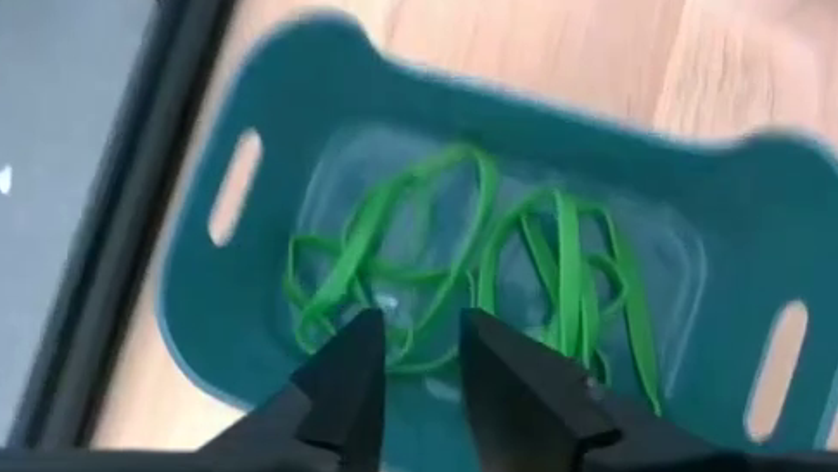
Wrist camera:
If the hand keeps moving straight where it points, how far until the fingertips are level with the teal basket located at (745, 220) (millimeters)? Digits only. -> 45
how much do i slide the jaws over and up or down so they're lined up on the teal basket
Measure in millimeters. -> 88 right / 11 up
